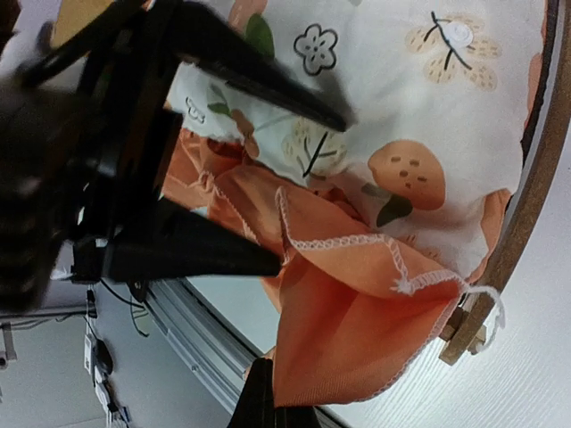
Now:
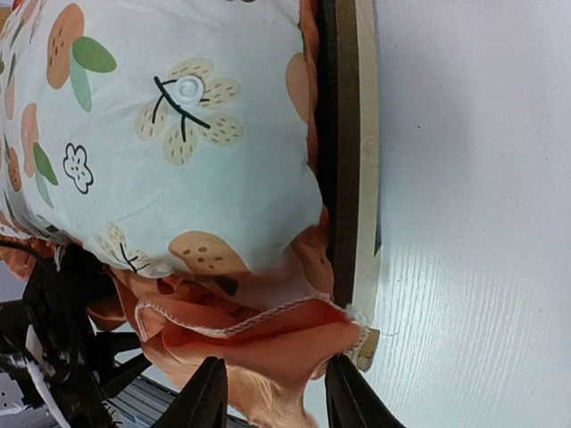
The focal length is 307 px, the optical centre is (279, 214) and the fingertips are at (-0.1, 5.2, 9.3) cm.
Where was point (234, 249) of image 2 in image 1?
[445, 175]
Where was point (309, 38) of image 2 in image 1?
[544, 46]
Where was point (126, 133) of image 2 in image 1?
[394, 38]
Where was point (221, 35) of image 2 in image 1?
[491, 8]
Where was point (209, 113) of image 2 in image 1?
[472, 59]
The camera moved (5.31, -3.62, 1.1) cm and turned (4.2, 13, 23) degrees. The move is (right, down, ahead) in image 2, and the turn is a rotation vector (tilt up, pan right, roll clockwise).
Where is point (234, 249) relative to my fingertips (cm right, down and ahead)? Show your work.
Match in image 1: (445, 175)
Lens distortion: too large to triangulate
Depth ≈ 11.7 cm
Right of the camera = (x - centre x) × depth / focal length = (234 - 279) × 11.7 / 307 = -1.7 cm
Down from the camera = (y - centre y) × depth / focal length = (249 - 214) × 11.7 / 307 = 1.3 cm
Offset = (right, down, depth) - fingertips = (-1.7, 1.3, 11.7) - (-0.1, 5.2, 9.3) = (-1.6, -3.9, 2.4) cm
Between the fingers? no
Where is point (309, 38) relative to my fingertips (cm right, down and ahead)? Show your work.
Match in image 1: (544, 46)
Lens distortion: too large to triangulate
Depth ≈ 11.1 cm
Right of the camera ≈ 1.2 cm
Down from the camera ≈ -7.2 cm
Offset = (right, down, depth) - fingertips = (1.2, -7.2, 11.1) - (-0.1, 5.2, 9.3) = (1.3, -12.4, 1.8) cm
Between the fingers? no
